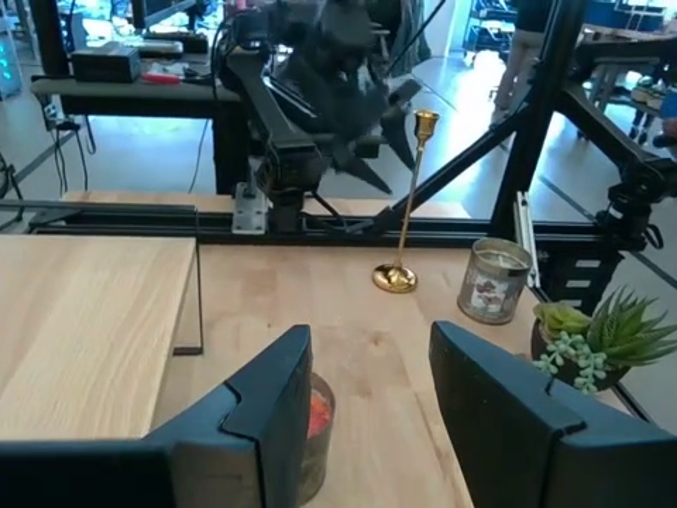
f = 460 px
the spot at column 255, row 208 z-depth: 77.0 centimetres
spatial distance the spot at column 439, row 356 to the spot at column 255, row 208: 69.6 centimetres
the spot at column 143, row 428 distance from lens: 24.9 centimetres
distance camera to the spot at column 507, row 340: 58.0 centimetres
